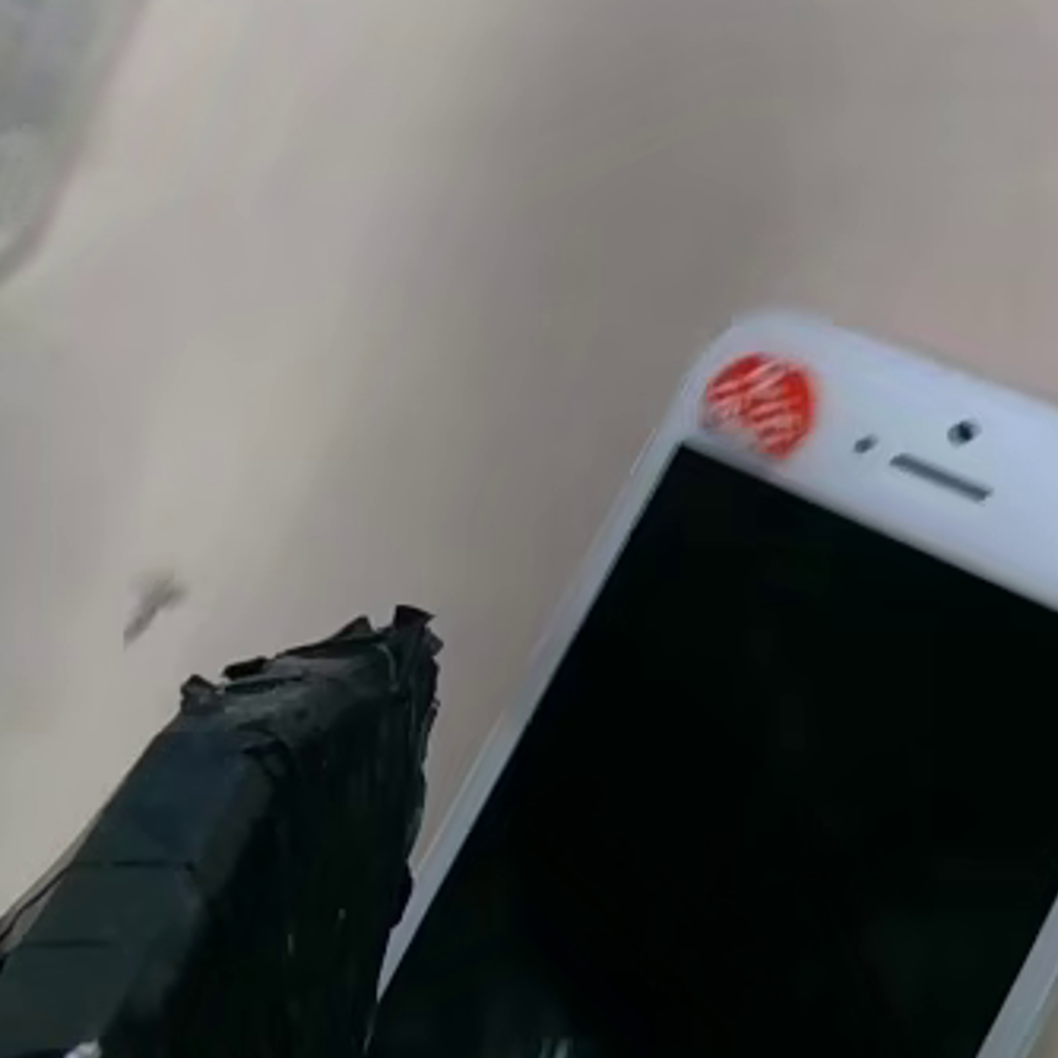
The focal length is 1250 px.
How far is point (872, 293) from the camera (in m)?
0.130
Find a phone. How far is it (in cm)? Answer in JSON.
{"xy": [1018, 565], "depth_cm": 11.5}
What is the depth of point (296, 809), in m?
0.071
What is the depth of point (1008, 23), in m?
0.132
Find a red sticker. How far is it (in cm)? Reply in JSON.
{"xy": [764, 397], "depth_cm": 13.0}
